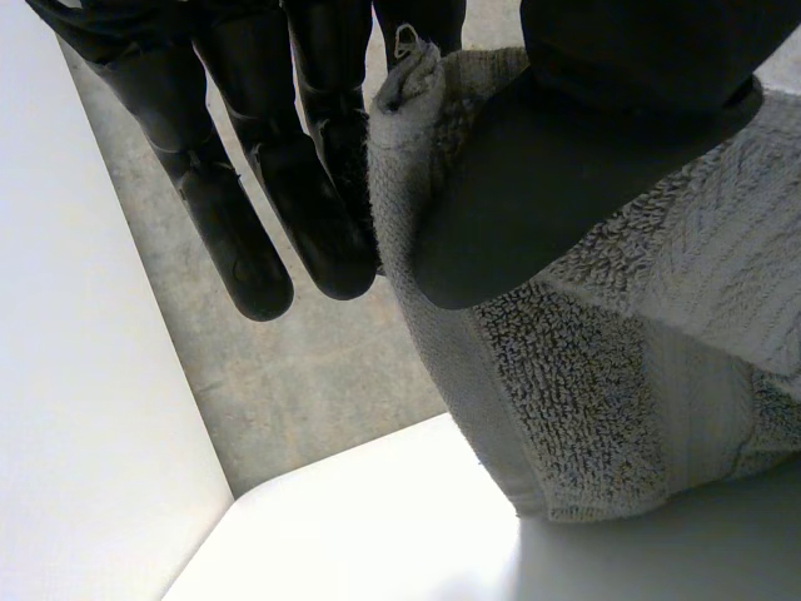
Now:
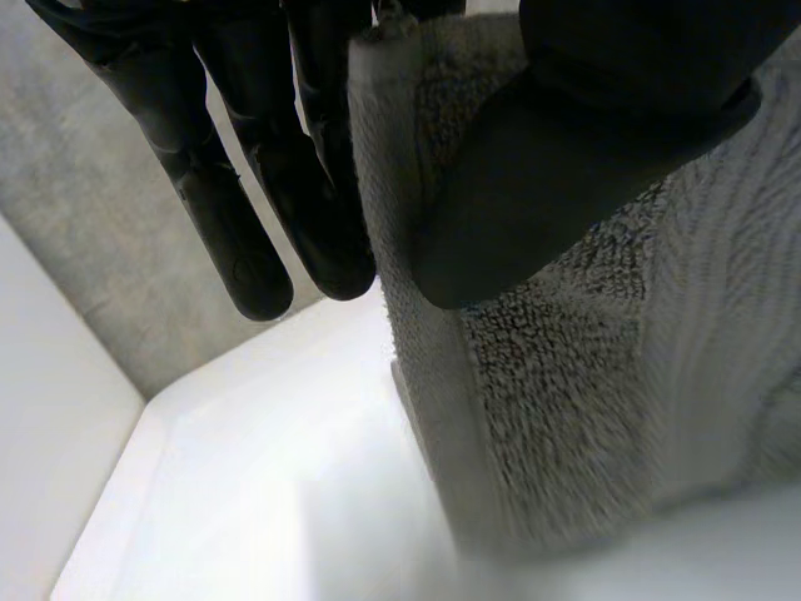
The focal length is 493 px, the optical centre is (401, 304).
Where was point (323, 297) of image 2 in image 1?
[441, 411]
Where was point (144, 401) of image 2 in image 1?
[234, 496]
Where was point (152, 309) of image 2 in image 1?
[261, 397]
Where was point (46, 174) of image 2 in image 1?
[197, 252]
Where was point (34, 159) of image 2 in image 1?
[190, 238]
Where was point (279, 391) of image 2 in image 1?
[380, 516]
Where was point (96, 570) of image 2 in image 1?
out of view
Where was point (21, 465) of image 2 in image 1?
[86, 549]
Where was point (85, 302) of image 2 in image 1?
[201, 380]
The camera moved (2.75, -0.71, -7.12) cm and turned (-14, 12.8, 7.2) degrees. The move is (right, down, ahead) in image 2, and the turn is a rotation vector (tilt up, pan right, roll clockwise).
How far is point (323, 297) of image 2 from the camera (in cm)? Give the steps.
In image 1: (441, 411)
Lens distortion: small
Corrected for the turn = (441, 411) rotated by (14, -12.8, -7.2) degrees = (336, 290)
Parallax in x = 336 − 323 = 13 px
Pixels from centre = 336 − 401 = -65 px
Depth = (focal length × move right − pixels from centre × move ahead) ÷ parallax = (493 × 2.75 − (-65) × (-7.12)) ÷ 13 = (1355.75 − 462.8) ÷ 13 = 892.95 ÷ 13 = 68.7 cm
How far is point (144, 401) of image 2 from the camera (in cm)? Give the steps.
In image 1: (234, 496)
Lens distortion: small
Corrected for the turn = (234, 496) rotated by (14, -12.8, -7.2) degrees = (136, 405)
Parallax in x = 136 − 144 = -8 px, too small to triangulate
Depth ≈ 65.7 cm
